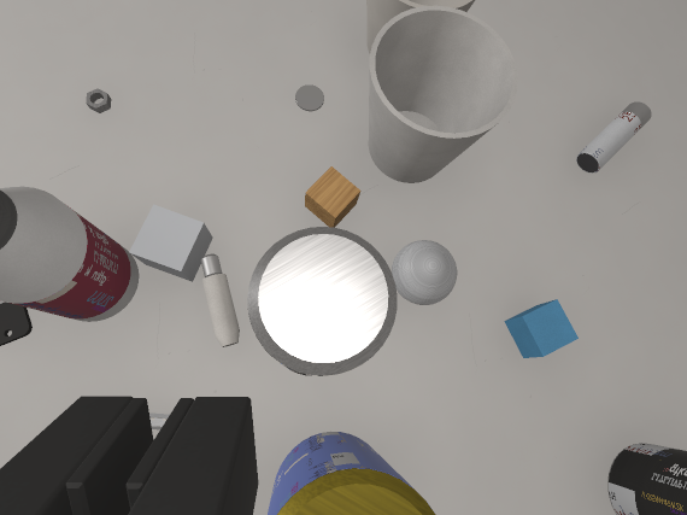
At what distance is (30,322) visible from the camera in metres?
0.278

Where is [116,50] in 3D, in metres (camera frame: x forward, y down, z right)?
(0.326, -0.144, -0.157)

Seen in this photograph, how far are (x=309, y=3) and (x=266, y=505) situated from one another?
34.1 centimetres

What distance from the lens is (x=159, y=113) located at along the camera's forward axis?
31.8 centimetres

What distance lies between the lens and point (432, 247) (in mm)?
275

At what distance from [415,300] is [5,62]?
31.2cm

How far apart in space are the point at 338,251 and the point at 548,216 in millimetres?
218

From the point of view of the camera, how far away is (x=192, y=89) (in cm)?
32.4

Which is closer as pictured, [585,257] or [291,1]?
[585,257]

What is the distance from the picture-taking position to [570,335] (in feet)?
0.919

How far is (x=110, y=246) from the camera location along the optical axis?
250 mm

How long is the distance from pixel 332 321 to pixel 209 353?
149mm

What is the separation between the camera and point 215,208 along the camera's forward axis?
306 mm

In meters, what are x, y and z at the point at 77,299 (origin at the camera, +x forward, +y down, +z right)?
(0.233, 0.020, -0.129)

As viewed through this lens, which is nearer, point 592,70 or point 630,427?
point 630,427

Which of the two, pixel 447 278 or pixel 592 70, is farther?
pixel 592 70

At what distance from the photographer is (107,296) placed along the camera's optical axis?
0.841ft
